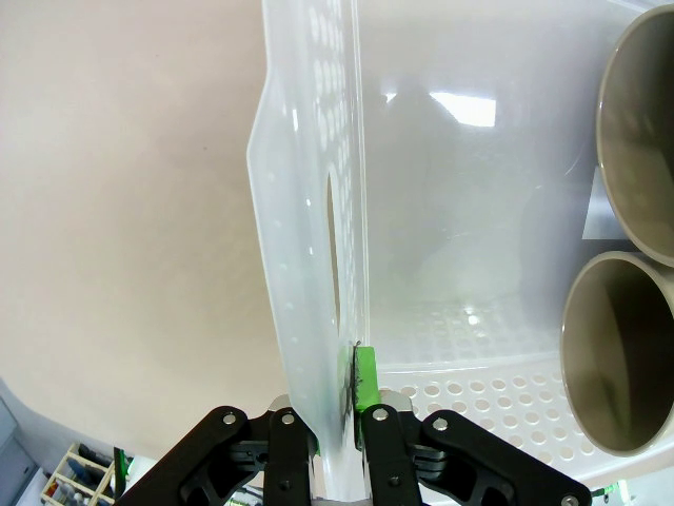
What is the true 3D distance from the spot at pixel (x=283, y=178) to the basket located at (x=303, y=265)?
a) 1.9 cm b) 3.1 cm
a) 1.9 cm

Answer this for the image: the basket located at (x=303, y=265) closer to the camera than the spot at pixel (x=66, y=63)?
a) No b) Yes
b) Yes

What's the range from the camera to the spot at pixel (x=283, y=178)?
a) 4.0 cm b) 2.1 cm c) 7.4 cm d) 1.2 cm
c) 7.4 cm

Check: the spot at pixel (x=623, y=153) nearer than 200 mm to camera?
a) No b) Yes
b) Yes

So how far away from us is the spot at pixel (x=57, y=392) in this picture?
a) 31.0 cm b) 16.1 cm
a) 31.0 cm

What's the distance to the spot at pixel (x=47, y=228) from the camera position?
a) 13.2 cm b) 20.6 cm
b) 20.6 cm

